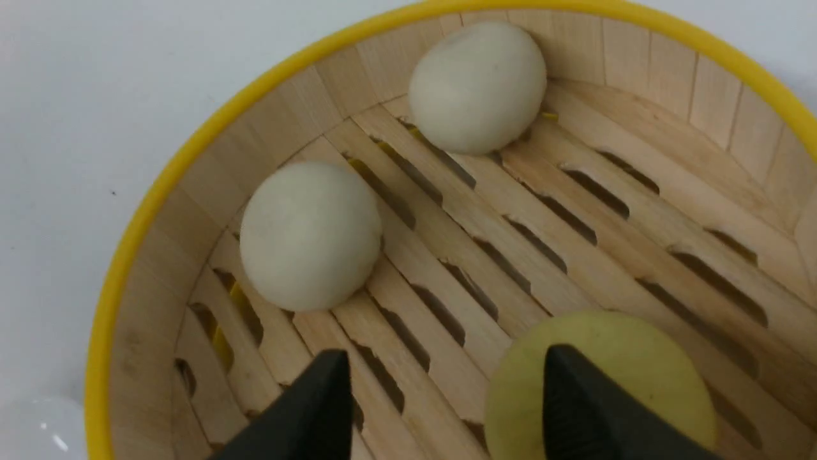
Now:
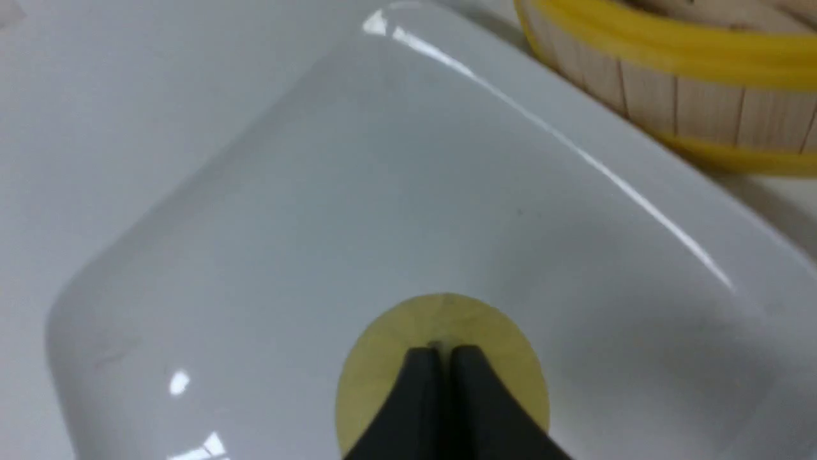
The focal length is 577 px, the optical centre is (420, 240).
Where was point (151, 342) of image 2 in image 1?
out of view
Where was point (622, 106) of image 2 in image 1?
out of view
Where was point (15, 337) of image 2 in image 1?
out of view
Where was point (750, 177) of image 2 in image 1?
out of view
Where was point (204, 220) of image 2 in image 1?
out of view
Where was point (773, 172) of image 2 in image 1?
out of view
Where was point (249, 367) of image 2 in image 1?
out of view
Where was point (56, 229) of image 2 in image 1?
out of view
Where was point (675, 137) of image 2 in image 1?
out of view
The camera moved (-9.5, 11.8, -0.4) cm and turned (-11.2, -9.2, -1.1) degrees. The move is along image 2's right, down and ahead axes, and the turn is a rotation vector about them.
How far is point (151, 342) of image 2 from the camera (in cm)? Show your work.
Match in image 1: out of view, so can't triangulate
Depth: about 26.1 cm
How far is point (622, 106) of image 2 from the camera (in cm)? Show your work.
Match in image 1: out of view, so can't triangulate
Depth: about 19.9 cm
